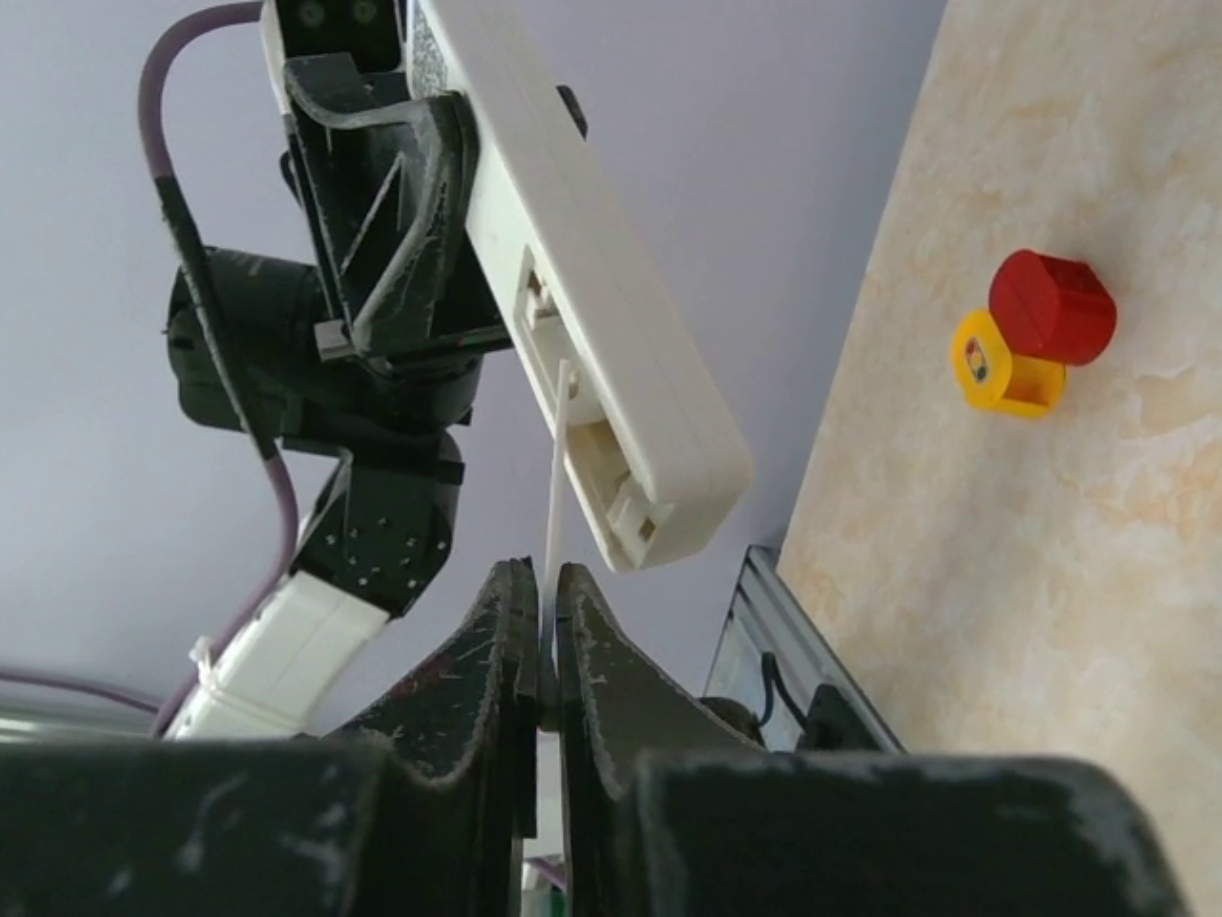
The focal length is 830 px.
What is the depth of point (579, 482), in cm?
15.8
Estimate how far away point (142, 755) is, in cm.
3.4
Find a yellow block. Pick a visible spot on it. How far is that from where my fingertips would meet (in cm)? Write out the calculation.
Where the fingertips would meet: at (549, 578), depth ≈ 14.9 cm
Yellow block: at (1012, 383), depth ≈ 41.5 cm
Ahead = object depth − fingertip depth = 41.5 − 14.9 = 26.6 cm
Right of the fingertips ≈ 22.7 cm
Down from the fingertips ≈ -6.1 cm
Total distance = √(ahead² + right² + down²) = √(26.6² + 22.7² + (-6.1)²) = 35.5 cm
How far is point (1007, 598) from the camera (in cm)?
43.5
